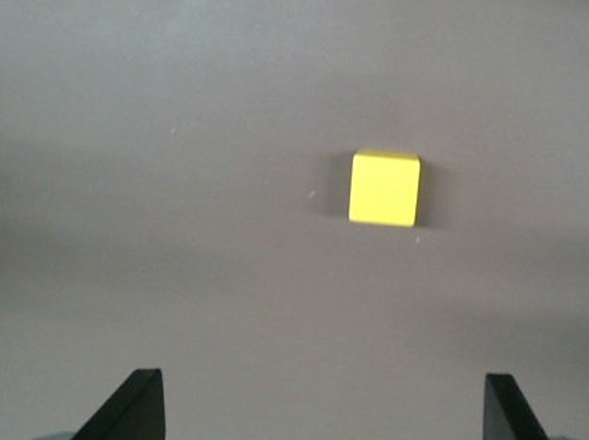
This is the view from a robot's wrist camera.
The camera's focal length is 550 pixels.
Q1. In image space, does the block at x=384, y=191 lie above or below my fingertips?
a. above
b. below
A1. a

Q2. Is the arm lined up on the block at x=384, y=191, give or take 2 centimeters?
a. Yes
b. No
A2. b

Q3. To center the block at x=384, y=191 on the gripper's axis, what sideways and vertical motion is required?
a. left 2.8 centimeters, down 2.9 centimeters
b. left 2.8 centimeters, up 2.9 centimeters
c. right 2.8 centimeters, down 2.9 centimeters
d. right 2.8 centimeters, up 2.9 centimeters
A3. d

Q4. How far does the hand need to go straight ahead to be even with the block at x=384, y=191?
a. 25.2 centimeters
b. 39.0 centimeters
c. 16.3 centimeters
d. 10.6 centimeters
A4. a

